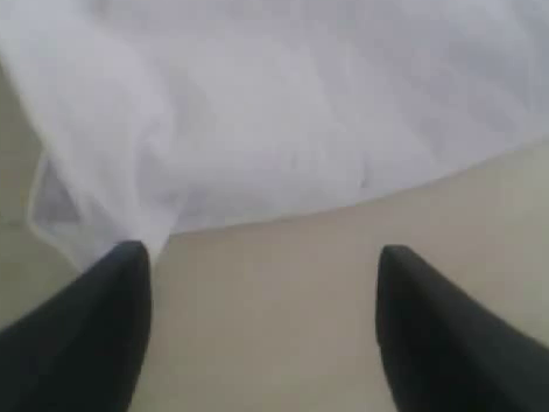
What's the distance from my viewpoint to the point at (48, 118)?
145 millimetres

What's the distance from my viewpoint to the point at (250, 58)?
179 millimetres

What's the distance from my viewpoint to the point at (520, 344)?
83 millimetres

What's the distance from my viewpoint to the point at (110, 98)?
153 millimetres

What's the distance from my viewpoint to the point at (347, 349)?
195 millimetres

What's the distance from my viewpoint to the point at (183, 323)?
174 millimetres

